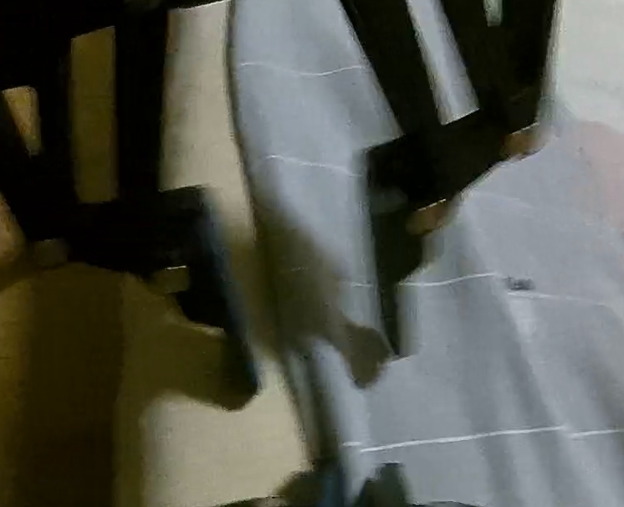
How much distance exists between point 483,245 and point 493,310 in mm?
24

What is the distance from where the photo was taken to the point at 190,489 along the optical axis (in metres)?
0.134

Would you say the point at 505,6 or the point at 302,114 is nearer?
the point at 505,6

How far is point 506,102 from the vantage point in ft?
0.388

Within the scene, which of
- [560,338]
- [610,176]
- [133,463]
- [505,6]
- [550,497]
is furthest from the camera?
[610,176]

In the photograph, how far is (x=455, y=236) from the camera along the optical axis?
19.4 cm

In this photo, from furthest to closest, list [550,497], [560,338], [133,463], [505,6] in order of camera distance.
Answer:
[560,338], [550,497], [133,463], [505,6]

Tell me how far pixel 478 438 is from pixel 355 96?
0.393 feet

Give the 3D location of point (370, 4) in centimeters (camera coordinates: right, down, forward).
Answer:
(0.9, -4.2, 9.7)

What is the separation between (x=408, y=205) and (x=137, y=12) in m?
0.069

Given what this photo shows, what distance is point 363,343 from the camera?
16.5 cm

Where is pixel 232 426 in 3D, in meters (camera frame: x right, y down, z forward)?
(-0.019, 0.041, 0.145)

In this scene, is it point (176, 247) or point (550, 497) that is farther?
point (550, 497)

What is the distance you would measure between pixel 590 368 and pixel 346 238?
92 mm

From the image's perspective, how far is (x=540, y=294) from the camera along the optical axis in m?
0.195

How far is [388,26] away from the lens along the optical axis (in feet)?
0.328

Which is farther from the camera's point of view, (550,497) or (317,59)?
(317,59)

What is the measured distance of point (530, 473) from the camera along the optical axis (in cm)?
16.0

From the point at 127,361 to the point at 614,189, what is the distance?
206 mm

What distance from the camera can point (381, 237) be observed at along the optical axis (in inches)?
5.35

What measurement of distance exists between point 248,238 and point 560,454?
11.1 cm

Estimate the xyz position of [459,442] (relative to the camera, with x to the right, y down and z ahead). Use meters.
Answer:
(0.040, 0.051, 0.160)

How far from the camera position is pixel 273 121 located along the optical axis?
192 millimetres
